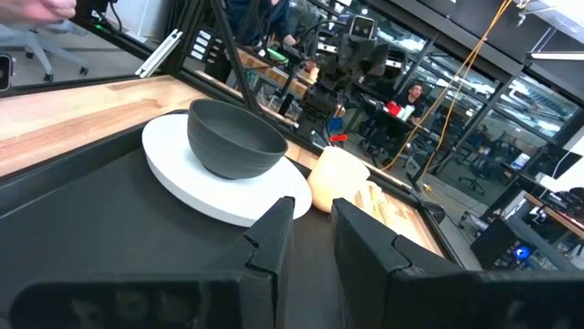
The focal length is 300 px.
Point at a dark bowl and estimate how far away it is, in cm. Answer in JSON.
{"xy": [238, 145], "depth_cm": 36.8}
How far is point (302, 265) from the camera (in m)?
0.366
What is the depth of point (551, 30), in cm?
402.2
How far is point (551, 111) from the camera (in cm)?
431.9
